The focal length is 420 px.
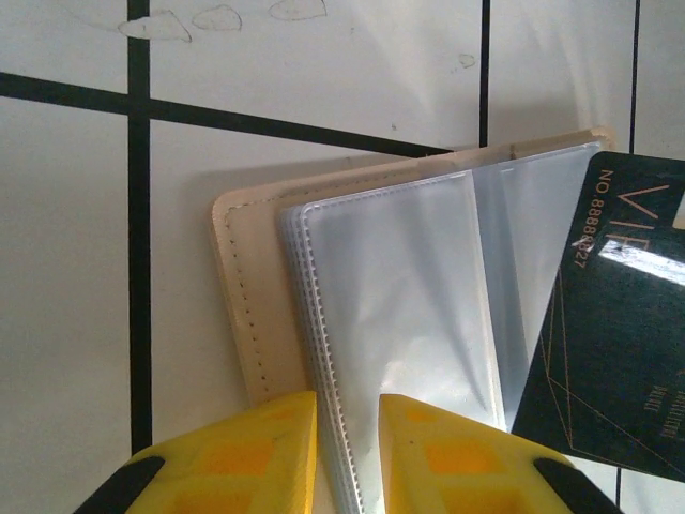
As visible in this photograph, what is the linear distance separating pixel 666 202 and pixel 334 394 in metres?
0.09

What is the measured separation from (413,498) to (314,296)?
0.05 meters

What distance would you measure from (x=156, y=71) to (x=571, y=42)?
0.15 meters

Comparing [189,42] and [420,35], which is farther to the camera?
[420,35]

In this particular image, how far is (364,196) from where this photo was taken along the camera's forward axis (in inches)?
4.04

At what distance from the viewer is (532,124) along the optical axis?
0.482 feet

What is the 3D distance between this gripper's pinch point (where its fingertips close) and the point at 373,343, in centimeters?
1.8

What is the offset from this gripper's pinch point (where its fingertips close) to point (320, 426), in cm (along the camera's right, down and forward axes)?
(-0.6, 0.6, 0.8)

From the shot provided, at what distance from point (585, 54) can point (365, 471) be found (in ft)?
0.56

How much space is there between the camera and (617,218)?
0.11m

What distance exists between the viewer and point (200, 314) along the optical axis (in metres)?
0.09

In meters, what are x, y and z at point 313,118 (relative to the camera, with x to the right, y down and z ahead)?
(-0.007, -0.034, 0.101)

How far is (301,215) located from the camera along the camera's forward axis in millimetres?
94

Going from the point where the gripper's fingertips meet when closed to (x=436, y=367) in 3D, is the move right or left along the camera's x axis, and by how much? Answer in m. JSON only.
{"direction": "right", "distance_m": 0.025}

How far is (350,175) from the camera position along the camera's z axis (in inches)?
4.19

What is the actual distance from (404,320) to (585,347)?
54 millimetres

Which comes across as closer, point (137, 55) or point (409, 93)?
point (137, 55)

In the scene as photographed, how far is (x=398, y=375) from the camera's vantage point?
108 millimetres

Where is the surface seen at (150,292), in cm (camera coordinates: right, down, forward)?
(-3.8, 0.7, 8.3)

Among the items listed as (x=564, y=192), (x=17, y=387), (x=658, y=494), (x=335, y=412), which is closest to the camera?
(x=17, y=387)

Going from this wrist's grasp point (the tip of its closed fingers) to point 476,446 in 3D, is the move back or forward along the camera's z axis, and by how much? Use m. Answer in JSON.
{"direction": "back", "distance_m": 0.024}

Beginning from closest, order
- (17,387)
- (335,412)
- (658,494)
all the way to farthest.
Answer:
1. (17,387)
2. (335,412)
3. (658,494)

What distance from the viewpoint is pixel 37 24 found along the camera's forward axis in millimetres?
72

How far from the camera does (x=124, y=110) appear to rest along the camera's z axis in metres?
0.08

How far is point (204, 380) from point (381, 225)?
0.178 ft

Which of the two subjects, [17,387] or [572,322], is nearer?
[17,387]

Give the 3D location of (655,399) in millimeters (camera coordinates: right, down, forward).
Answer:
(84, 38, 112)
